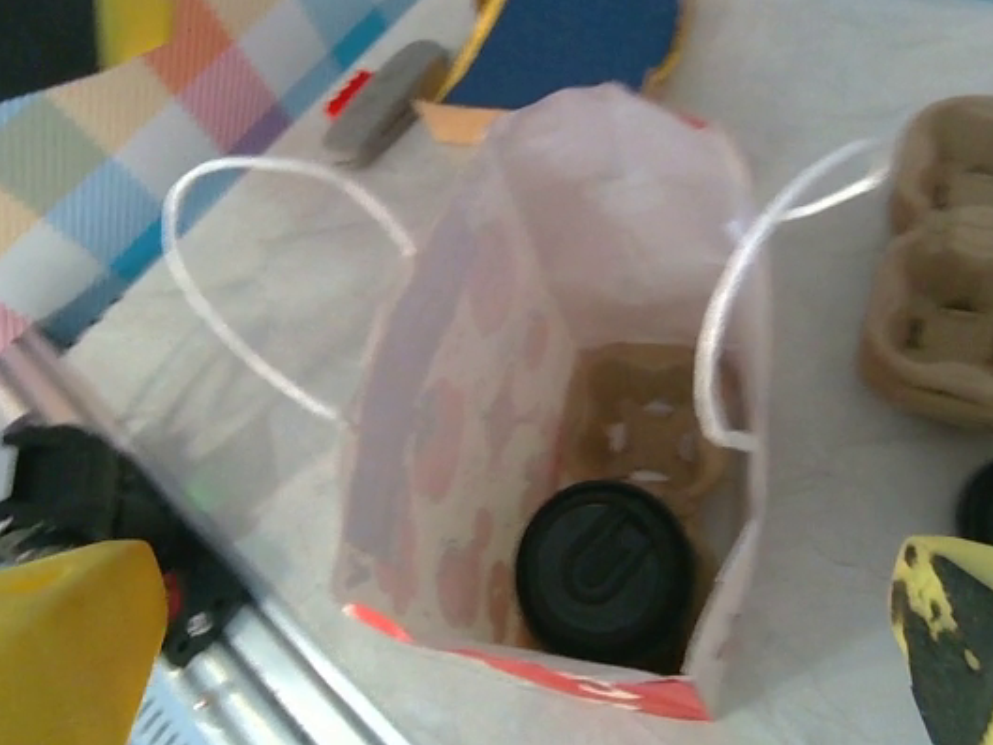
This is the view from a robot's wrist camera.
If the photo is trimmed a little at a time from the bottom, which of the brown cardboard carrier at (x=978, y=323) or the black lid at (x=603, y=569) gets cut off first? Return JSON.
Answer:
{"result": "the black lid"}
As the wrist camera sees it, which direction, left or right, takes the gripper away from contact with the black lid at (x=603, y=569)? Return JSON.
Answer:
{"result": "left"}
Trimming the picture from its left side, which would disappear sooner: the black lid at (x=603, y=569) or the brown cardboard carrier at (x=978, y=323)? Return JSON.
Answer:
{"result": "the black lid"}
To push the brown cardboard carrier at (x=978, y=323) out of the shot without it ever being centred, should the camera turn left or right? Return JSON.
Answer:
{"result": "left"}
